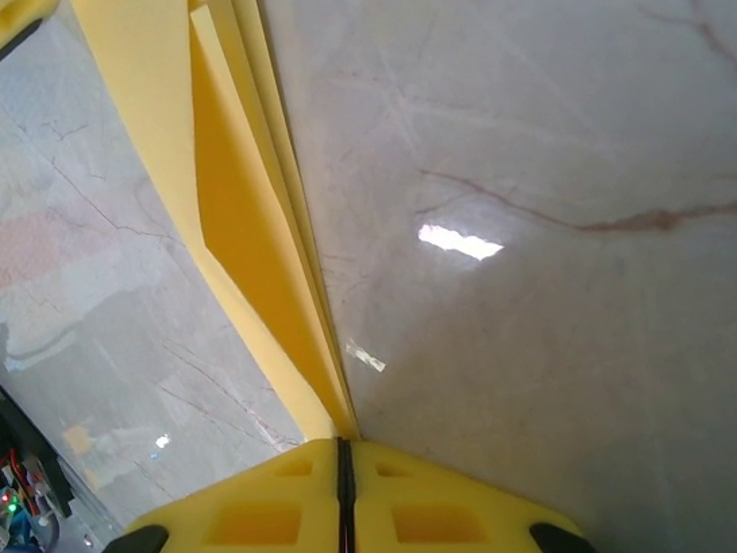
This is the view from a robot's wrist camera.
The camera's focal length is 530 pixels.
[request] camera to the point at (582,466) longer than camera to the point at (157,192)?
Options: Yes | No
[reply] No
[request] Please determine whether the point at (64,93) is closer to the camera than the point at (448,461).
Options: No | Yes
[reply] No
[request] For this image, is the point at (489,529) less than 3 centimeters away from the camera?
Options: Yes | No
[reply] No
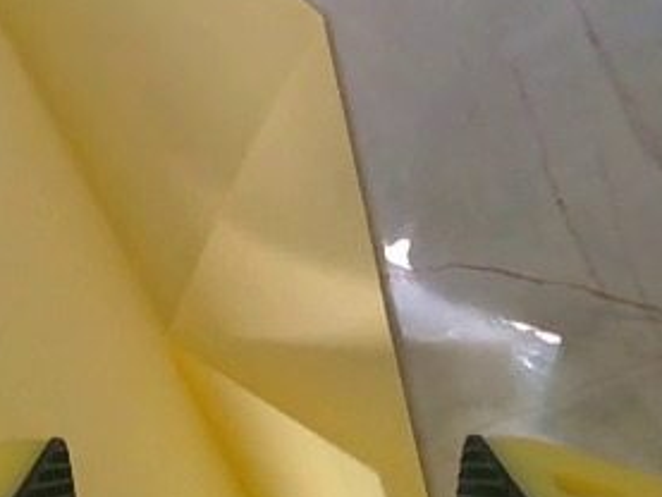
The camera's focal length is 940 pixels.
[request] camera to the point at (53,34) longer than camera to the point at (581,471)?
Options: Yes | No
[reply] Yes
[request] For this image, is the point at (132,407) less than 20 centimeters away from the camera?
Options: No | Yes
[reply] Yes
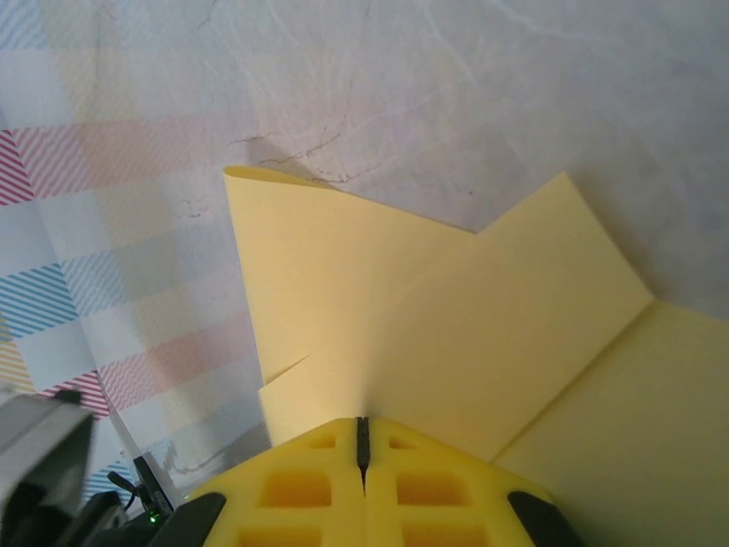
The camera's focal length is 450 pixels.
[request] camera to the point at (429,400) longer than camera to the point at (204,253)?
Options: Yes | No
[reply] No
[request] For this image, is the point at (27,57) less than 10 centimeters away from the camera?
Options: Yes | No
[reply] No
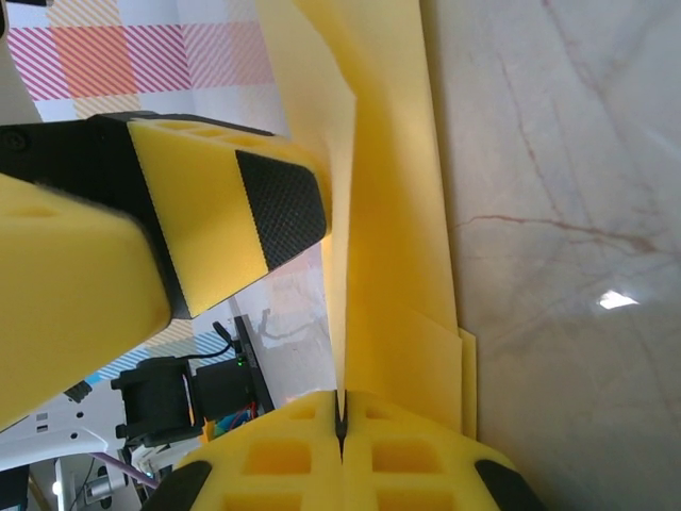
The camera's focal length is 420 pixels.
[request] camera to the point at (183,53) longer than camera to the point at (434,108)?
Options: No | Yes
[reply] Yes
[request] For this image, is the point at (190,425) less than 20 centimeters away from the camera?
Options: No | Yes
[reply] No
